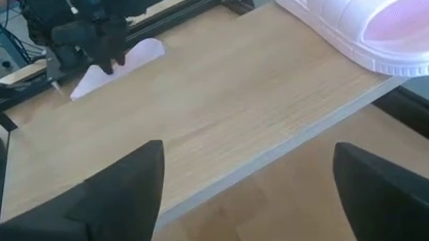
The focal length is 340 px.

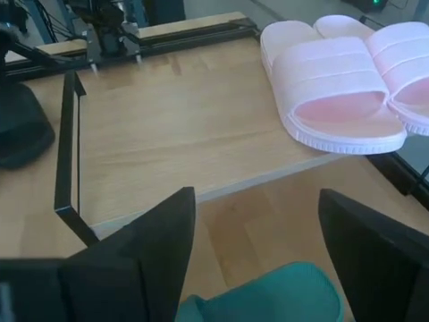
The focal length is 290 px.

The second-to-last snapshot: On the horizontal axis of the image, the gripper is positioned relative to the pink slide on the left.
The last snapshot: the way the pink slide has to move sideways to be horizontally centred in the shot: left.
